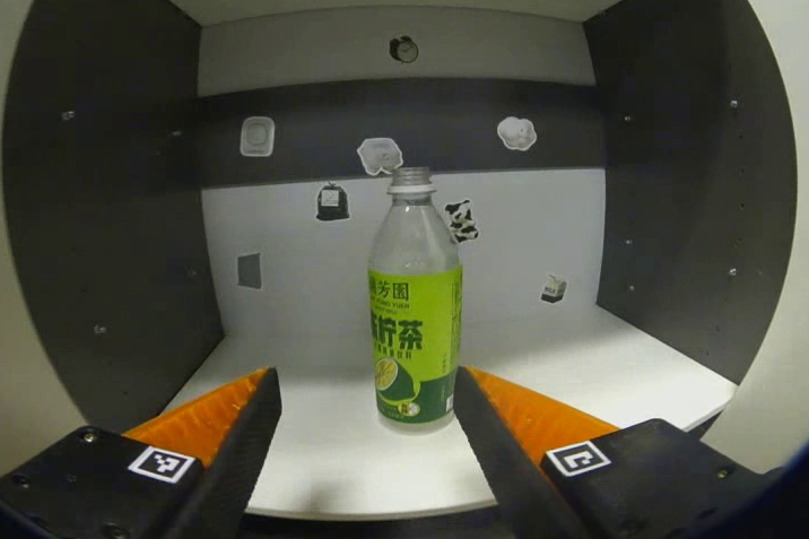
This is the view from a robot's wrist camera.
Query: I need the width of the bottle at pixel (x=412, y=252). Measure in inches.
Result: approximately 2.2 inches
